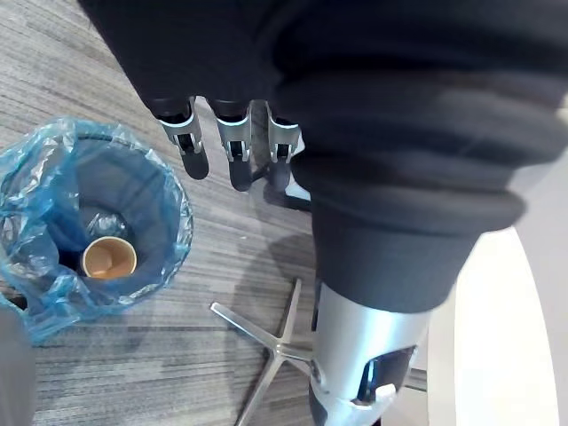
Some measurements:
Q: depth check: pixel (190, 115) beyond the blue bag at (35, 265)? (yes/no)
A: No.
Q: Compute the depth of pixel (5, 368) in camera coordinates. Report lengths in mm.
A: 194 mm.
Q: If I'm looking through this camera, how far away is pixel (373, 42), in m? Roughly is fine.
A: 0.05 m.
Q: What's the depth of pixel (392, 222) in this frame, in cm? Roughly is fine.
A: 6 cm.
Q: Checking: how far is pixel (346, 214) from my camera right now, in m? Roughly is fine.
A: 0.06 m.
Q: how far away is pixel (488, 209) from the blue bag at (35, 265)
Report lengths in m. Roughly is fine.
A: 0.40 m.
